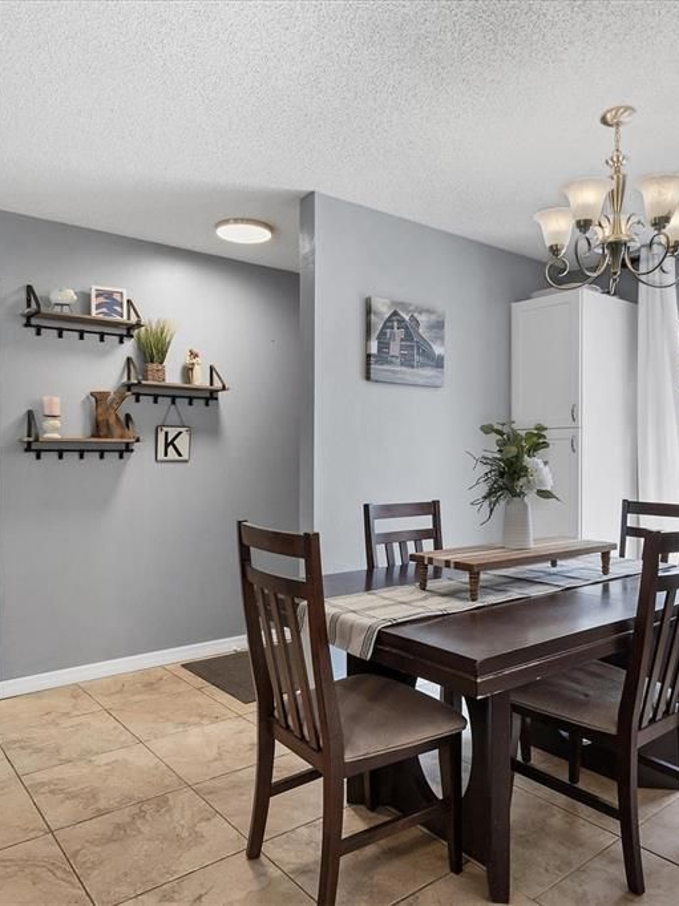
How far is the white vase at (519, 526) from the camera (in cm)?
254.1
